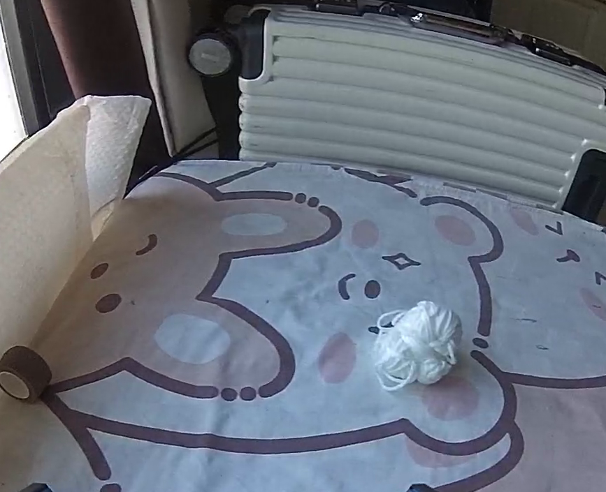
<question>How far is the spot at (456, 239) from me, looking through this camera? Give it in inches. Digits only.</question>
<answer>22.0</answer>
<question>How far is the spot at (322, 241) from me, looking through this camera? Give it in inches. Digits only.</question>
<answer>21.1</answer>
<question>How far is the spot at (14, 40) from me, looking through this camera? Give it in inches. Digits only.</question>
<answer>20.3</answer>
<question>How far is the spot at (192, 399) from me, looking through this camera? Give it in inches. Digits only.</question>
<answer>14.7</answer>
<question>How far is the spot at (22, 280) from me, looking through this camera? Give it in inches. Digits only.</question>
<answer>15.2</answer>
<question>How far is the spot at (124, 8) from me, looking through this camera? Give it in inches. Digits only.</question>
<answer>19.6</answer>
